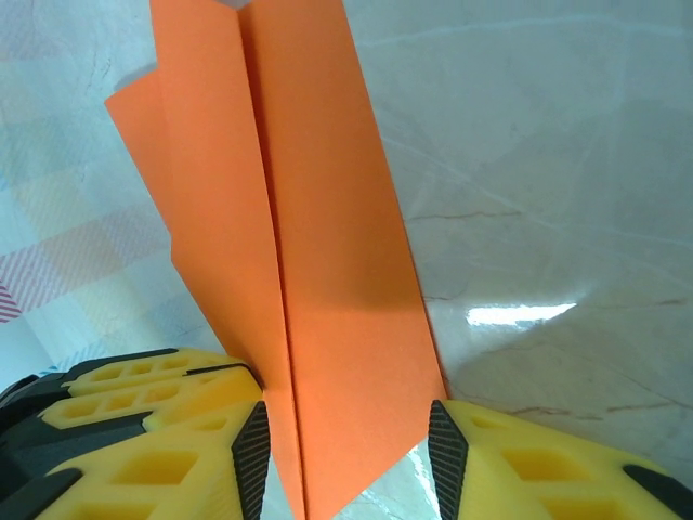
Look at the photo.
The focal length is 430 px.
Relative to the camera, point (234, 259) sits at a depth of thirteen centimetres.
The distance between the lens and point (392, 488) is thirteen centimetres.
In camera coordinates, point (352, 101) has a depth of eight centimetres.
